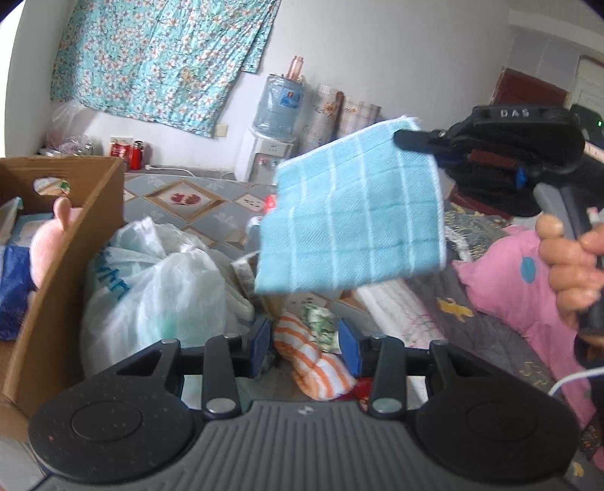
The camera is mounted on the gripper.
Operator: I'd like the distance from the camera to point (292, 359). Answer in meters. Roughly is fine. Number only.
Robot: 0.29
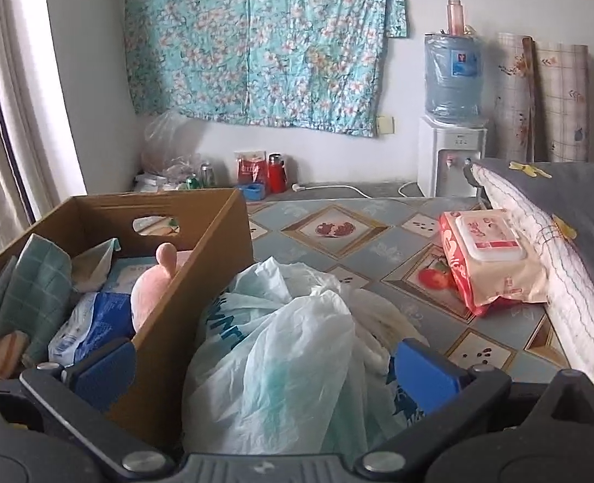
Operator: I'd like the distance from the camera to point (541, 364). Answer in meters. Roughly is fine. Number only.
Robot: 0.37
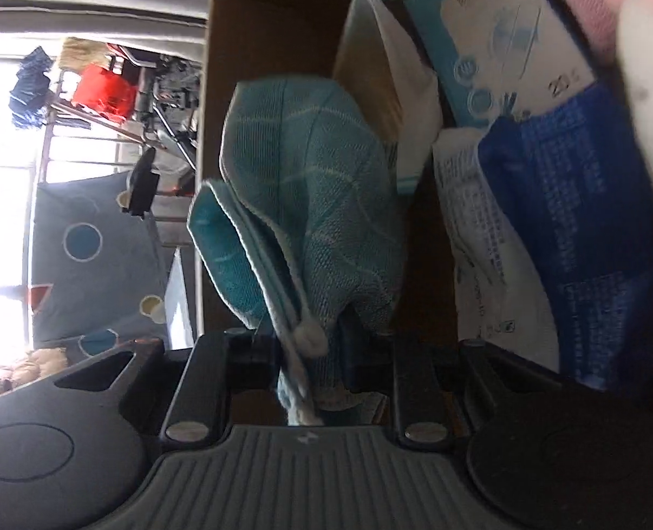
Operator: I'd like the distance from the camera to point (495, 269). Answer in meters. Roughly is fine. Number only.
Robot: 0.16
